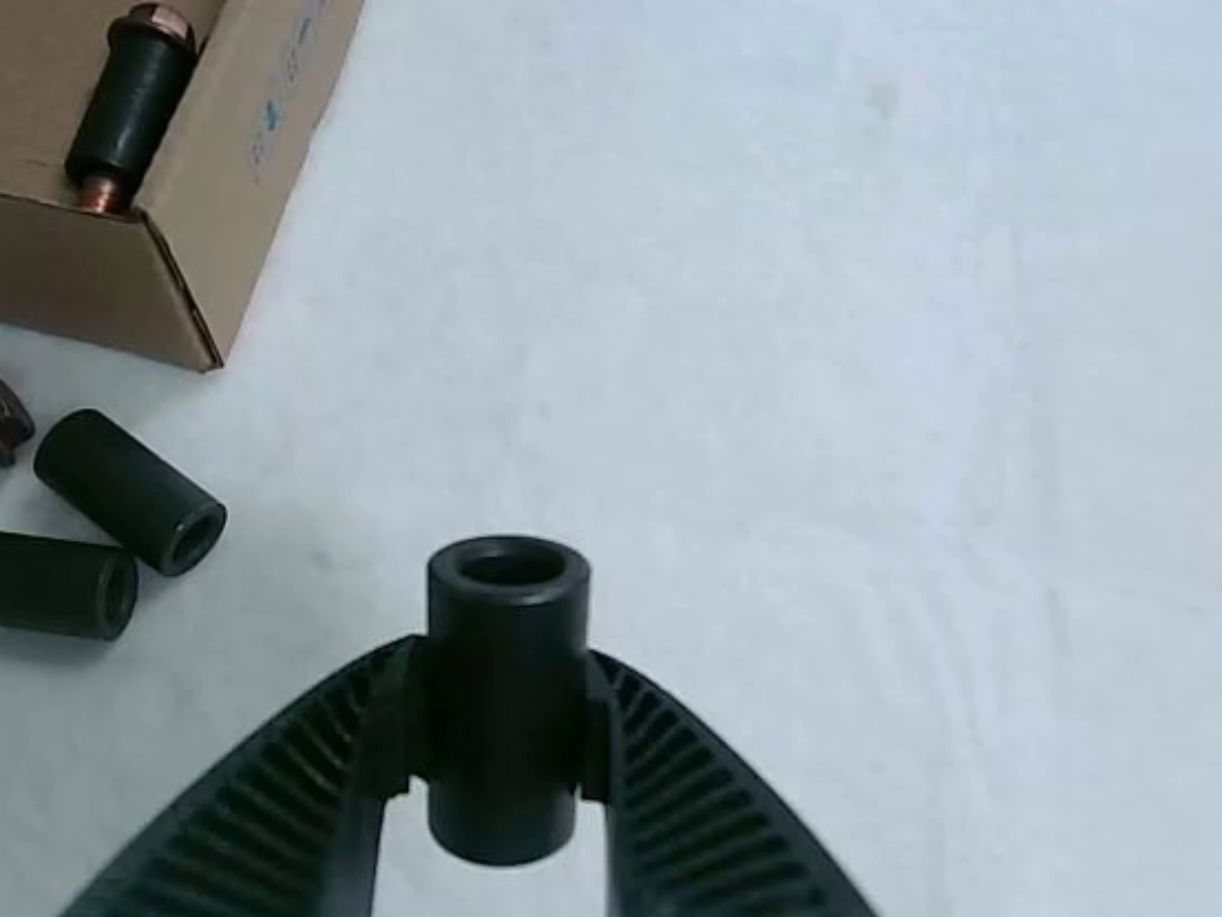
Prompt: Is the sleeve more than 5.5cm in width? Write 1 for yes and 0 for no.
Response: 0

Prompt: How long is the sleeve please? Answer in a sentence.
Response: It measures roughly 4.3cm.

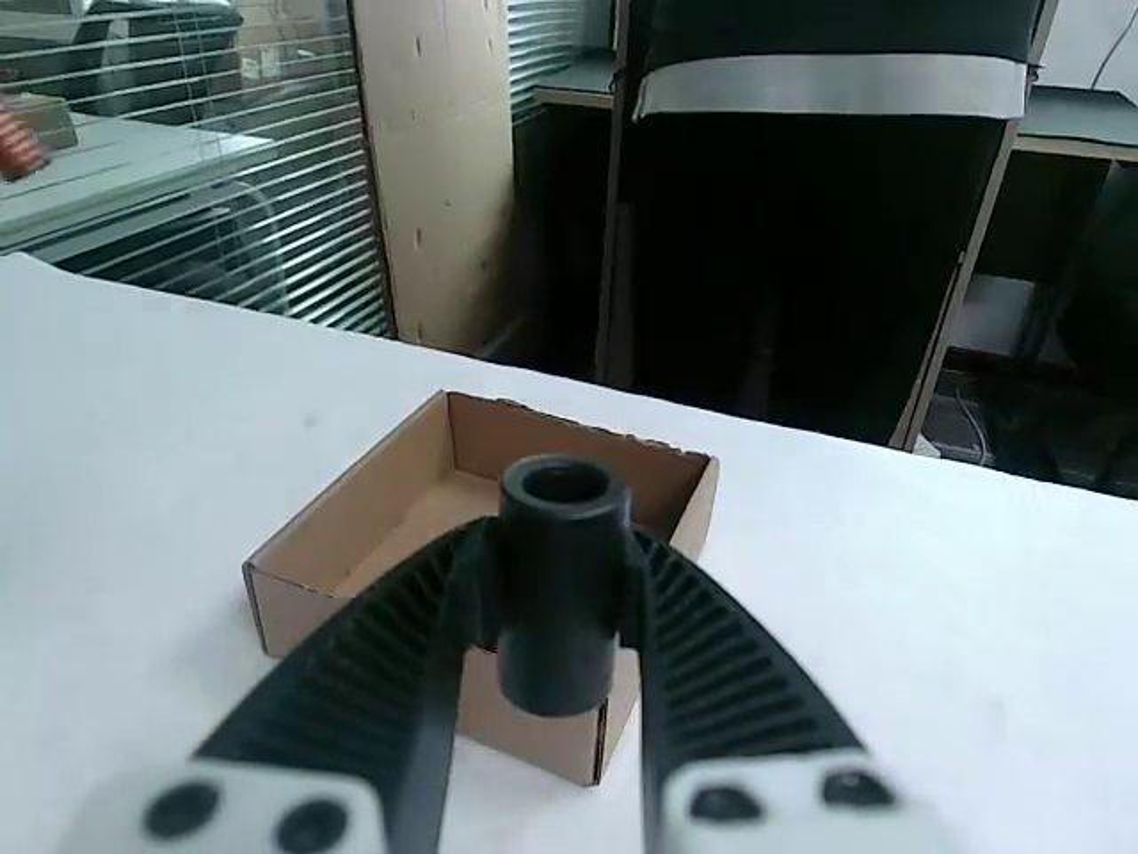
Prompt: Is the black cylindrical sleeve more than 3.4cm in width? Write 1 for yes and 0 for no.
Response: 0

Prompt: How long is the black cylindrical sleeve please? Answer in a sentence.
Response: It measures roughly 4.3cm.

